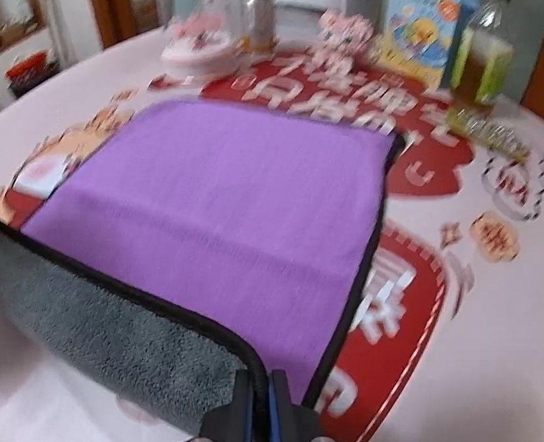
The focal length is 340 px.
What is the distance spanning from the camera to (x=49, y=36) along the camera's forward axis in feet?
4.020

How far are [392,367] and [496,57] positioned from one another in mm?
416

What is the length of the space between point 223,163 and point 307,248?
0.382 feet

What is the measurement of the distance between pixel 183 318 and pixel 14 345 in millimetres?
171

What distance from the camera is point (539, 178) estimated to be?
330 millimetres

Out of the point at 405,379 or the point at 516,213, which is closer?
the point at 405,379

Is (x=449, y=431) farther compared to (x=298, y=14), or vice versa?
(x=298, y=14)

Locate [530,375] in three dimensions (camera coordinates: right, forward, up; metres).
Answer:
(0.191, 0.174, -0.098)

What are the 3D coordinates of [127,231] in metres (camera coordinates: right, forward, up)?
(-0.112, 0.248, -0.005)

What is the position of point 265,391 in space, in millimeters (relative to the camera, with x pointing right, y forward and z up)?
(-2, 105, -58)

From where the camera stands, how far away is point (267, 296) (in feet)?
0.694

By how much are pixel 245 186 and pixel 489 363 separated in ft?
0.754

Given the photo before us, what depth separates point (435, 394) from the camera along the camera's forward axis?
17.0 cm

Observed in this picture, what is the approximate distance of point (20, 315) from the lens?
15.7cm

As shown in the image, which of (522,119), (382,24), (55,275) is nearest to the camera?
(55,275)

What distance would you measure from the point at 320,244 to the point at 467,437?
0.543ft

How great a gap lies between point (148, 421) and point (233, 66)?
17.11 inches

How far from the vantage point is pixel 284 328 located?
0.647 feet

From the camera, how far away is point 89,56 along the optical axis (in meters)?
1.434

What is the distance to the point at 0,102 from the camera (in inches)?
46.77

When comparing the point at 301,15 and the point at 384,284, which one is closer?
the point at 384,284

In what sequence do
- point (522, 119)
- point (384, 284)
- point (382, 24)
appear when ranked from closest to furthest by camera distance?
point (384, 284), point (522, 119), point (382, 24)

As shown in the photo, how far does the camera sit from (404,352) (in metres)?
0.190
